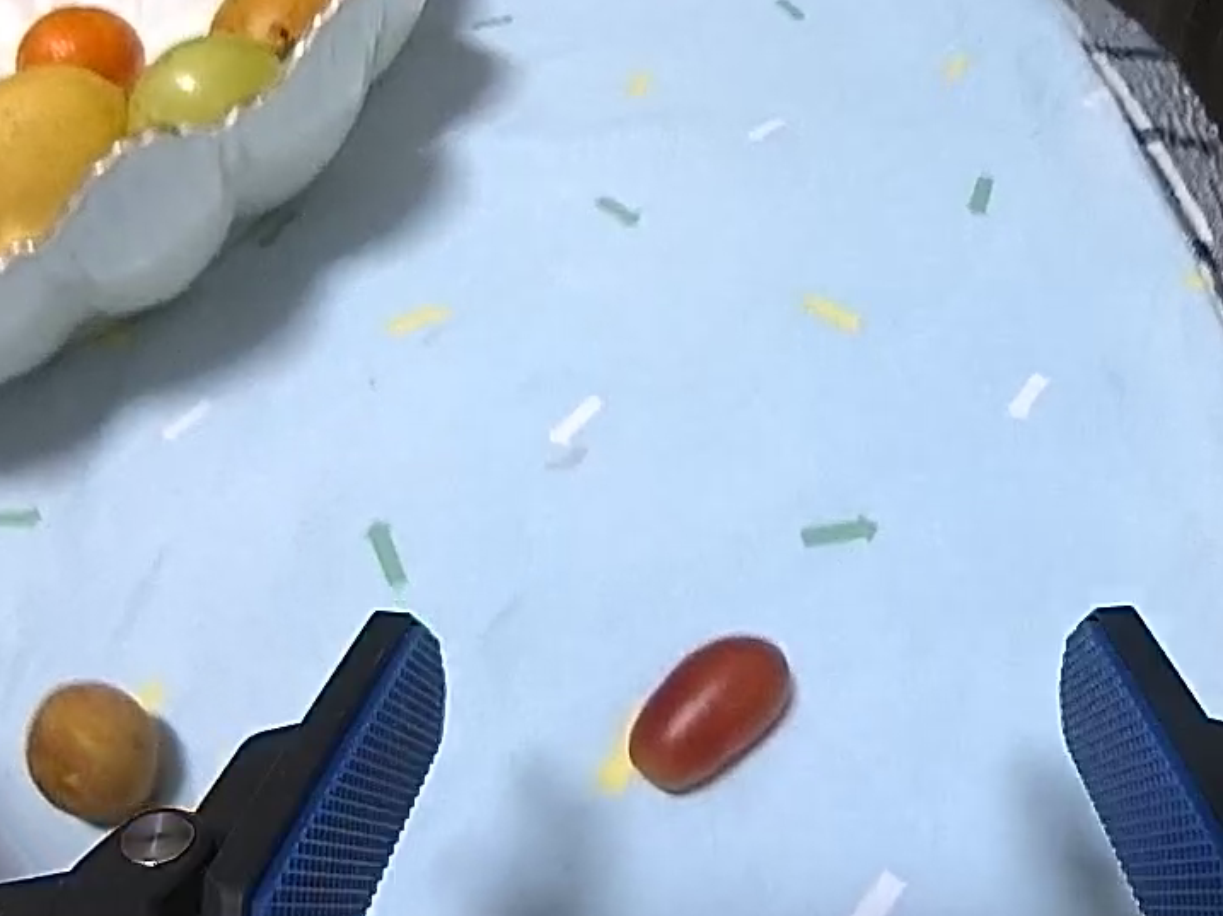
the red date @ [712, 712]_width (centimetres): 2
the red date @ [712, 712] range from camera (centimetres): 16
